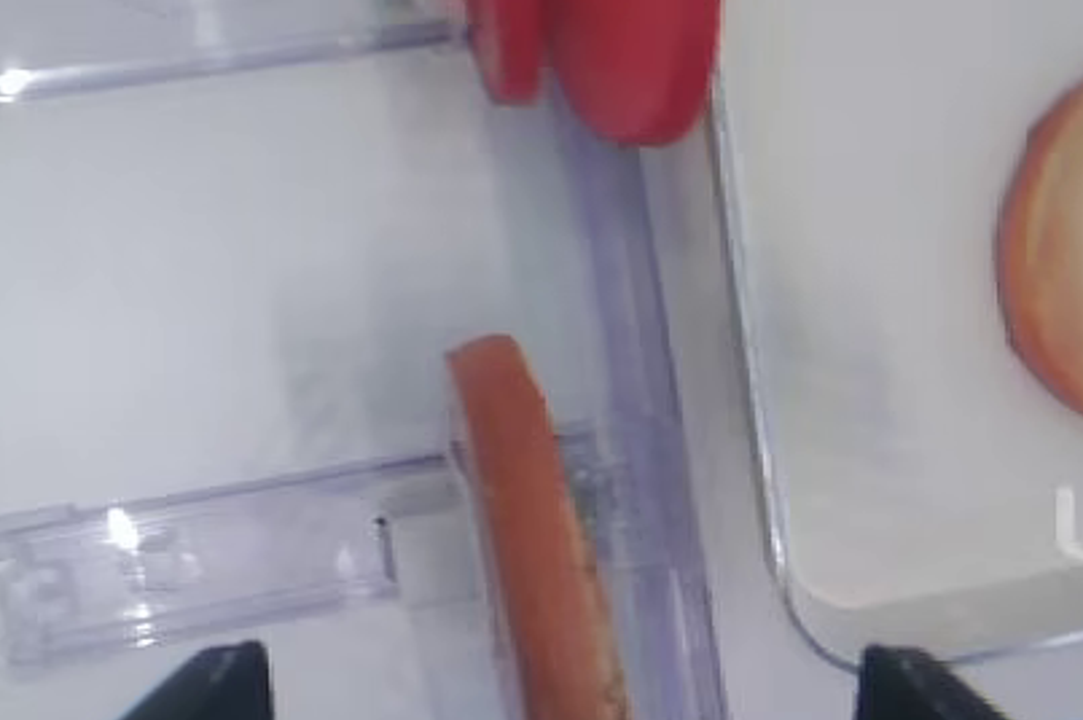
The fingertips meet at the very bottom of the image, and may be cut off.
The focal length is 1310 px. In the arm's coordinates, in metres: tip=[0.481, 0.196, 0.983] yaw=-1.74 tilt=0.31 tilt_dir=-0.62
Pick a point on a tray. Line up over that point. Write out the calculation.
Tray: at (958, 514)
Spot straight below the gripper: (464, 482)
Offset right in the image ≈ 0.139 m
Offset up in the image ≈ -0.027 m
Image right, in the arm's axes = (cos(yaw), sin(yaw)) = (cos(-1.74), sin(-1.74)) = (-0.168, -0.986)
Image up, in the arm's axes = (-sin(yaw), cos(yaw)) = (0.986, -0.168)
Move = offset right · image right + offset up · image up = 0.139 · (-0.168, -0.986) + (-0.027) · (0.986, -0.168) = (-0.050, -0.133) m
New position = tip + move = (0.481, 0.196) + (-0.050, -0.133) = (0.431, 0.063) m
Distance to move = √((-0.050)² + (-0.133)²) = 0.142 m
Lined up before the move (within 0.02 m)? 0.142 ≥ 0.02, so no
